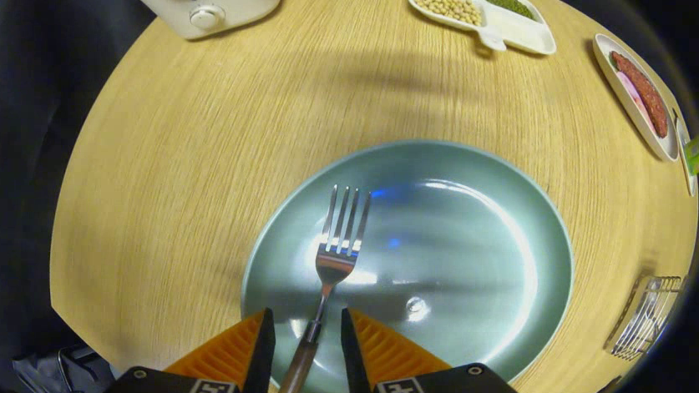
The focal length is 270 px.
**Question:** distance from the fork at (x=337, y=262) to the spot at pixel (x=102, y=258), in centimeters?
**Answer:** 24.9 centimeters

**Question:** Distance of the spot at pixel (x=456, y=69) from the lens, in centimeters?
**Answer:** I'd estimate 19.6 centimeters.

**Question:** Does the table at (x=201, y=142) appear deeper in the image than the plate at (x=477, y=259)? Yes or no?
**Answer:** yes

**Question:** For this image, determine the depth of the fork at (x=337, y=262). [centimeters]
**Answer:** It's 16.2 centimeters away.

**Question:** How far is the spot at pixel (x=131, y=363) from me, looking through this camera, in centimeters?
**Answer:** The depth is 16.3 centimeters.

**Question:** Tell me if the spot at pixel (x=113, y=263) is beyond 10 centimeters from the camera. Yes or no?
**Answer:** yes

